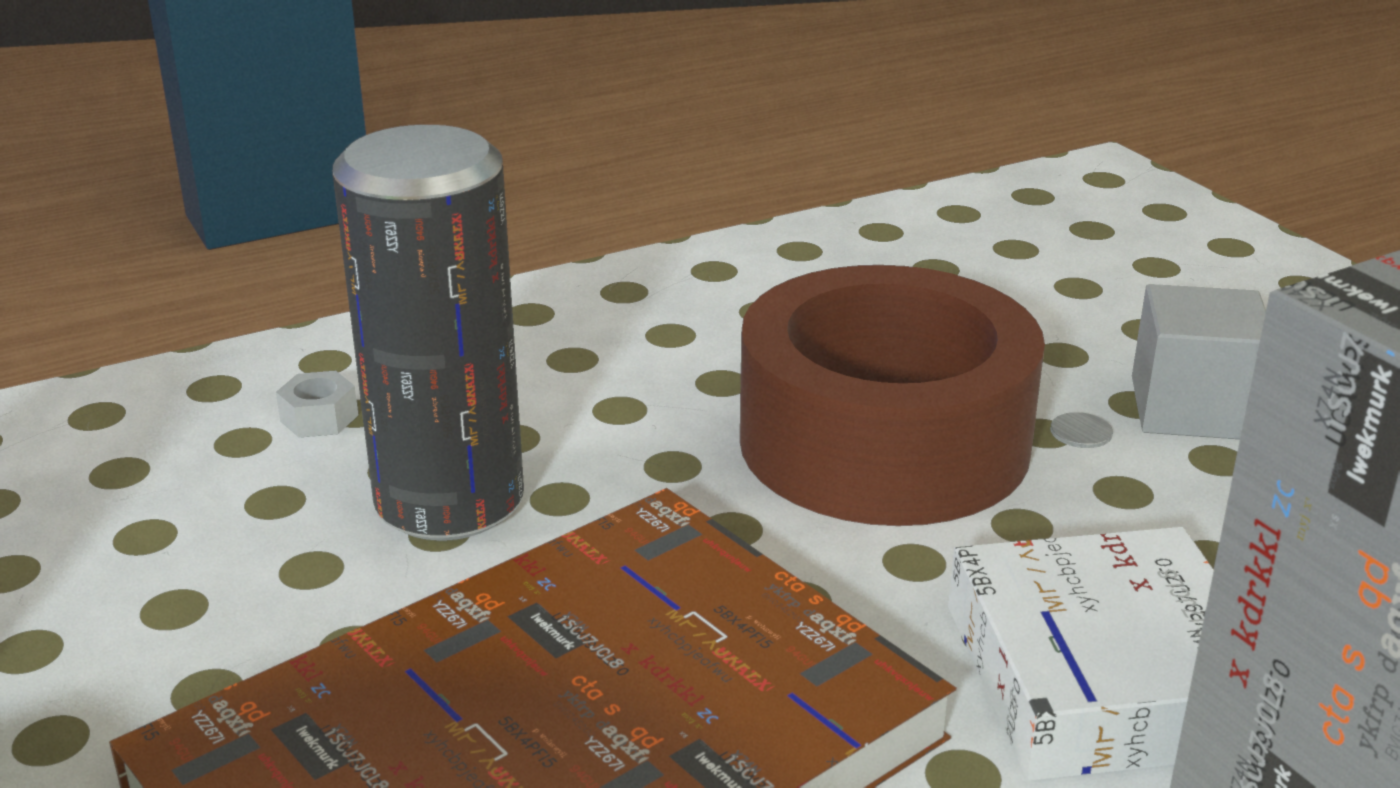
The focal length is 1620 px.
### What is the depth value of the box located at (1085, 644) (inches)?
18.6 in

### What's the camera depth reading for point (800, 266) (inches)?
29.2 in

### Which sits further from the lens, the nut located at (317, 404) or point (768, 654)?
the nut located at (317, 404)

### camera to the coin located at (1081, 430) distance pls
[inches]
24.3 in

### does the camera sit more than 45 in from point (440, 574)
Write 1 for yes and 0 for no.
0

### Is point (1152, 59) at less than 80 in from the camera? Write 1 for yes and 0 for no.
0

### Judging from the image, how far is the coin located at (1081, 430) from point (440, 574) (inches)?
9.8 in

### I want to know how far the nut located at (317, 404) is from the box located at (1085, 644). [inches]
11.8 in

